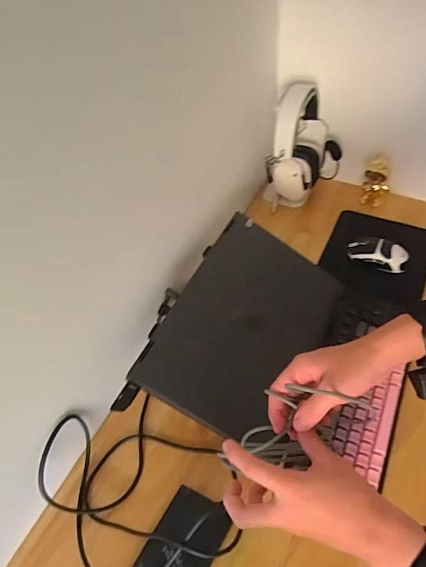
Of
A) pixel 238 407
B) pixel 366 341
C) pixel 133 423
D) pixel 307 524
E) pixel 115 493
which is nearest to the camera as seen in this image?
pixel 307 524

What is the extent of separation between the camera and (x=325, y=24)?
0.760 metres

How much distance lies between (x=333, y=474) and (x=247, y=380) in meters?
0.372

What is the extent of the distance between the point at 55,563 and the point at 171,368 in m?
0.318

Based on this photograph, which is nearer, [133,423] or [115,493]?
[115,493]

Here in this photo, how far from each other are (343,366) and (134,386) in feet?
0.966

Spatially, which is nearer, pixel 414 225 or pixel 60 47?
pixel 60 47

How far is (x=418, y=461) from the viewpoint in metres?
0.582

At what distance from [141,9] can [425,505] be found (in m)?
0.787

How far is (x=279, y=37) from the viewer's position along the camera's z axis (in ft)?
2.587

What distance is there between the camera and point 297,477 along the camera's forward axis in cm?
35.5

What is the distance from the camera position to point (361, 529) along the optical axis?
328 millimetres

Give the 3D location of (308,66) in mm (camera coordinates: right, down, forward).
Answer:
(194, -429, 875)

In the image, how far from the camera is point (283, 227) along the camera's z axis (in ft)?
3.133

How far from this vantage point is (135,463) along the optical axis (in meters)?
0.606

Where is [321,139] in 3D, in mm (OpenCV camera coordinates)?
(256, -332, 1006)

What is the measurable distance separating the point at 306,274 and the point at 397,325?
1.266 feet

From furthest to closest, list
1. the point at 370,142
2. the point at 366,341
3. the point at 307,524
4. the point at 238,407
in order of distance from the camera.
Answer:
the point at 370,142 > the point at 238,407 > the point at 366,341 > the point at 307,524

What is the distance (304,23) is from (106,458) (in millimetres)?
784

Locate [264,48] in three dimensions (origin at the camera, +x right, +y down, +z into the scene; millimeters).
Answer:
(98, -424, 810)

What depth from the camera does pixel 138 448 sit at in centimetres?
62.1

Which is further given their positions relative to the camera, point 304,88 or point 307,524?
point 304,88

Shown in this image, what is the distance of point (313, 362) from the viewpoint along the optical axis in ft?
1.367
